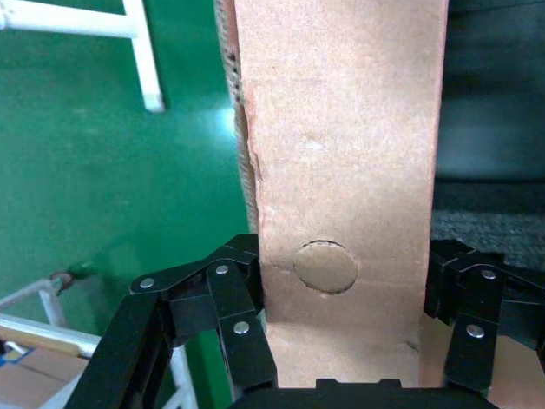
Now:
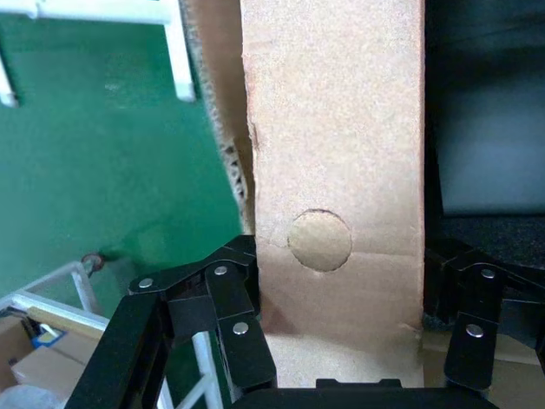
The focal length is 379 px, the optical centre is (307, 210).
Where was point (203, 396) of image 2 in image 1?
[179, 408]
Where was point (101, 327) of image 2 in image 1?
[73, 341]
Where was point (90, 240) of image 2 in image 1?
[59, 257]
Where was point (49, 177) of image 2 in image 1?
[14, 195]
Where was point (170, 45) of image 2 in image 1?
[138, 58]
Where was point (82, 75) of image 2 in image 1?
[50, 91]
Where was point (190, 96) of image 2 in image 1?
[159, 107]
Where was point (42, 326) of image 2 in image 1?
[7, 344]
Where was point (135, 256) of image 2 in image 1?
[107, 273]
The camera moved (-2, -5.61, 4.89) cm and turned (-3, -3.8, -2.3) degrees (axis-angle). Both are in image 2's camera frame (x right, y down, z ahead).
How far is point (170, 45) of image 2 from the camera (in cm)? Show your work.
Match in image 1: (138, 58)
Lens distortion: small
Without the rotation = (138, 58) rotated by (3, 3.8, 2.3) degrees = (170, 33)
Disparity in y = 33 - 45 = -12 px
Pixels from centre = 33 - 210 = -177 px
Depth = (focal length × move down - pixels from centre × move ahead) / disparity = (379 × (-5.61) - (-177) × 4.89) / (-12) = (-2126.19 - (-865.53)) / (-12) = -1260.66 / (-12) = 105.1 cm
